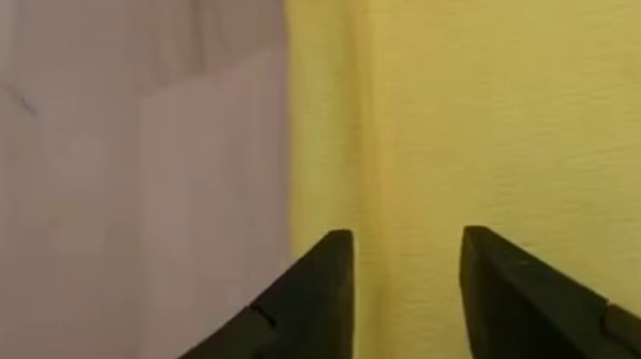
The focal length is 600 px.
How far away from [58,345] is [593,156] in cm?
13.8

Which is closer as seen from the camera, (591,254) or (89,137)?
(591,254)

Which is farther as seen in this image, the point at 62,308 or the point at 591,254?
the point at 62,308

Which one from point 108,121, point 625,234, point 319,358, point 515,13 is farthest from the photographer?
point 108,121

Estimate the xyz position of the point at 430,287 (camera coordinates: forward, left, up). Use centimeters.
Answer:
(12.9, -2.4, -2.3)

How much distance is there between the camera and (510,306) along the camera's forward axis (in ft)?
0.262

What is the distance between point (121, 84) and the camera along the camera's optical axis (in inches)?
6.90

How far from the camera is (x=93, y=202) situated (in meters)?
0.167

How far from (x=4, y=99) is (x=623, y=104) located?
17.7 centimetres

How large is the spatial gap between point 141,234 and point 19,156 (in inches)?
2.08

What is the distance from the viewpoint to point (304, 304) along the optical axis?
75 mm

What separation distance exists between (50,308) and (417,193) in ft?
0.332

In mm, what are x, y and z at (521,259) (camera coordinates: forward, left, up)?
(89, -30, -12)

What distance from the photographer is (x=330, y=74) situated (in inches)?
6.01

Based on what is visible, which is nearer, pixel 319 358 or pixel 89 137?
pixel 319 358

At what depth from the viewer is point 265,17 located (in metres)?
0.165

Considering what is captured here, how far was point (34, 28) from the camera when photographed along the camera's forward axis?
7.67 inches

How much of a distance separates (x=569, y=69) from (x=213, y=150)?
0.090m

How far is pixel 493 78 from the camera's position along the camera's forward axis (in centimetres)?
13.8

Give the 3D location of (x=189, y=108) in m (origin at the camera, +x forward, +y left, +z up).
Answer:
(0.165, 0.036, 0.020)

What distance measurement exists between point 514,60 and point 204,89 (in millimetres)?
82

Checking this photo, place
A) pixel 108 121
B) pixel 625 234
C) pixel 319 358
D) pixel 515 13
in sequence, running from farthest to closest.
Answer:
pixel 108 121 → pixel 515 13 → pixel 625 234 → pixel 319 358

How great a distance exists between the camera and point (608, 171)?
0.405ft
